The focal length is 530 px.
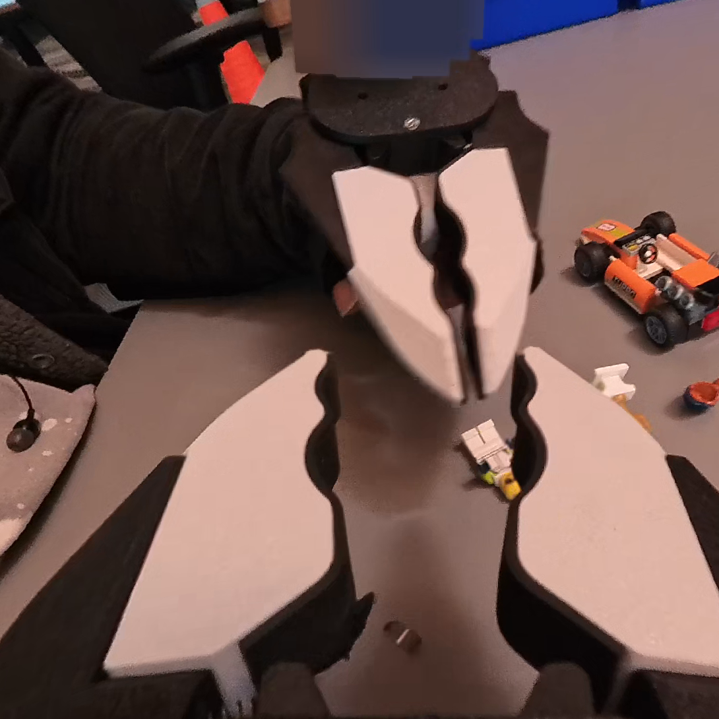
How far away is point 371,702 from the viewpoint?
0.18 meters

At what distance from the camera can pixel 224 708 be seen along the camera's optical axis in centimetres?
6.5

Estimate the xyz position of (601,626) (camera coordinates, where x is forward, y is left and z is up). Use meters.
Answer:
(0.060, -0.030, -0.033)

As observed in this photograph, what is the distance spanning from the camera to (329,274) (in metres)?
0.22

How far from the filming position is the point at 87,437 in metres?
0.34

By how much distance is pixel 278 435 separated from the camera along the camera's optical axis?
0.326 ft

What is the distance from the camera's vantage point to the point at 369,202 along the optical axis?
0.19m

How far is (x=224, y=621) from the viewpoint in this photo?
6.7 centimetres

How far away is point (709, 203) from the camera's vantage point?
0.31 metres

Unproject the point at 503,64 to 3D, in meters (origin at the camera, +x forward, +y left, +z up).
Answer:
(0.555, -0.155, 0.303)

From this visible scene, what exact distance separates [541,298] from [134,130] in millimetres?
286

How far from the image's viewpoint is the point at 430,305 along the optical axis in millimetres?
167

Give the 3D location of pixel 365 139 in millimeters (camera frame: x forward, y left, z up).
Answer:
(198, -4, 79)
